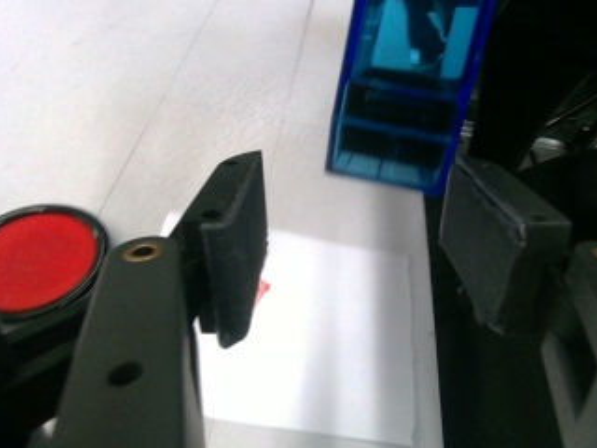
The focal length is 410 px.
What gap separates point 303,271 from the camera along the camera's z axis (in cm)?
23.5

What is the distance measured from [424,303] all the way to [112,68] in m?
0.289

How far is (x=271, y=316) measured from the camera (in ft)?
0.712

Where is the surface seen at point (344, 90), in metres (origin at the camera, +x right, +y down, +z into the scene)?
(0.012, -0.034, 0.103)

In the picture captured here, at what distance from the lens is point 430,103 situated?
9.8 cm

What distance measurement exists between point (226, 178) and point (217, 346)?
129 millimetres

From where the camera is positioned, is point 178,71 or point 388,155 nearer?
point 388,155

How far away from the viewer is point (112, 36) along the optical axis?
34.9 cm

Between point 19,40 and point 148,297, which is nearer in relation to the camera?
point 148,297

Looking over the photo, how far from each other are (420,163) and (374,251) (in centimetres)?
15.0

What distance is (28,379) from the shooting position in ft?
0.215

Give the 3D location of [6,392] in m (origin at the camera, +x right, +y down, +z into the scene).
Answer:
(-0.044, 0.026, 0.064)

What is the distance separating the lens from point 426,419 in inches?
7.61

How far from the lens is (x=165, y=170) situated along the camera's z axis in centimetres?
26.8

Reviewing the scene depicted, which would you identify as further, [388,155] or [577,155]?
[577,155]

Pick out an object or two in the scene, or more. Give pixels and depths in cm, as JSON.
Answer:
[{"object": "blue stamp", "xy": [405, 103], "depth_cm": 10.0}]

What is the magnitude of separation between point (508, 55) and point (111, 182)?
1.149 ft

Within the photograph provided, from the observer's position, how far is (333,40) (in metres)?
0.390
